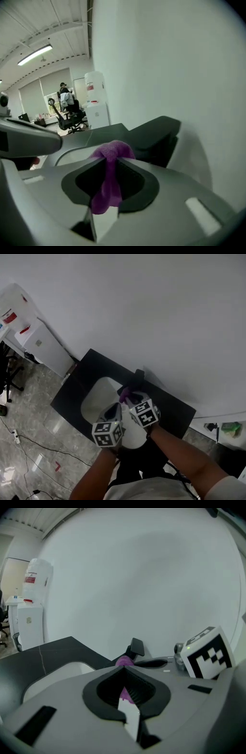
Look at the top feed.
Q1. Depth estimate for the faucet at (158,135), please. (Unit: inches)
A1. 4.2 inches

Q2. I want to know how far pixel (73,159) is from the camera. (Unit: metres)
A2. 0.273 metres

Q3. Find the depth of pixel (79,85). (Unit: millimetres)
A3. 2679 millimetres

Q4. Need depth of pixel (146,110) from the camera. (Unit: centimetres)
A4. 24.2 centimetres

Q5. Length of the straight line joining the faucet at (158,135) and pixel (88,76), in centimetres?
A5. 113.8 centimetres

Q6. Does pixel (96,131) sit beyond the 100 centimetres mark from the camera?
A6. no

